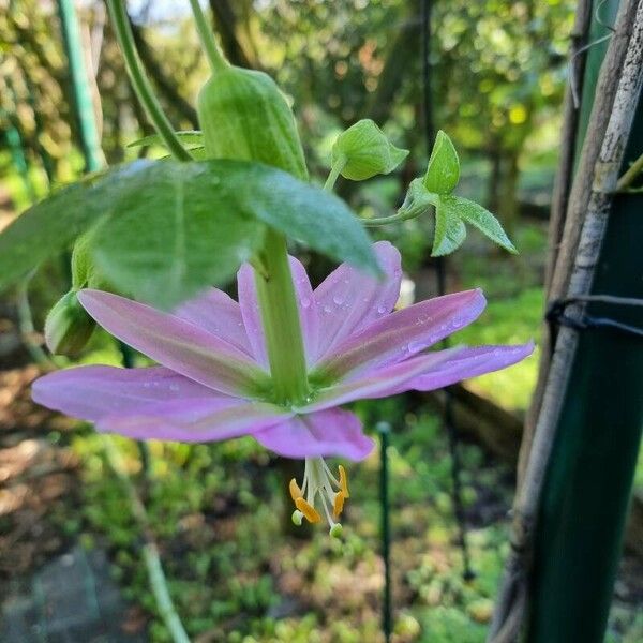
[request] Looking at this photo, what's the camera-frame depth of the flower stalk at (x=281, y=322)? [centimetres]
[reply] approx. 23.9 centimetres
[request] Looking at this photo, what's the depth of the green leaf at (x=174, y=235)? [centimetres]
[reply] approx. 18.6 centimetres
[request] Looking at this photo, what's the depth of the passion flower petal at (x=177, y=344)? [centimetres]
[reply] approx. 24.6 centimetres
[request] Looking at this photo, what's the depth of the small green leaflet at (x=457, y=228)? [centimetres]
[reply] approx. 25.2 centimetres
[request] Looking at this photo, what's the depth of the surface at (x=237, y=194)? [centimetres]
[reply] approx. 19.3 centimetres
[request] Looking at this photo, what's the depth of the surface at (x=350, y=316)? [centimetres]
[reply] approx. 26.6 centimetres
